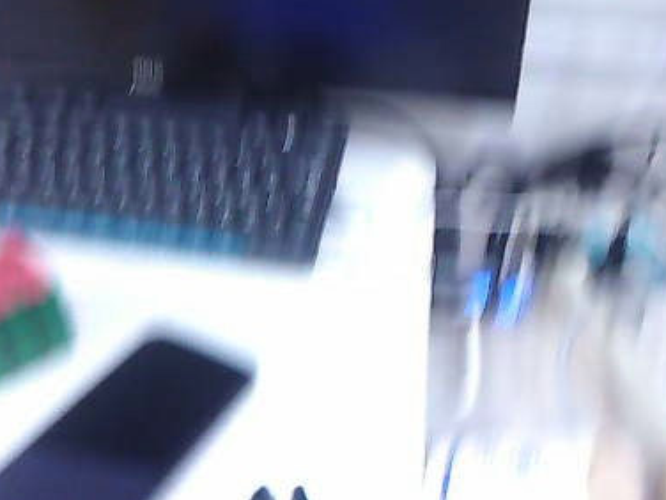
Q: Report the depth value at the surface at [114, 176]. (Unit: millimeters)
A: around 594 mm
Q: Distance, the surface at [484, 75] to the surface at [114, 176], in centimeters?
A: around 27.7 cm
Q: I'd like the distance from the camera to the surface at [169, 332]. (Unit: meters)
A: around 0.507 m
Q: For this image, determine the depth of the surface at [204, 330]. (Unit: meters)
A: around 0.513 m
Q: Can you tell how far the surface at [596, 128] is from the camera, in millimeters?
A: around 681 mm
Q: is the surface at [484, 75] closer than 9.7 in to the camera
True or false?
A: false
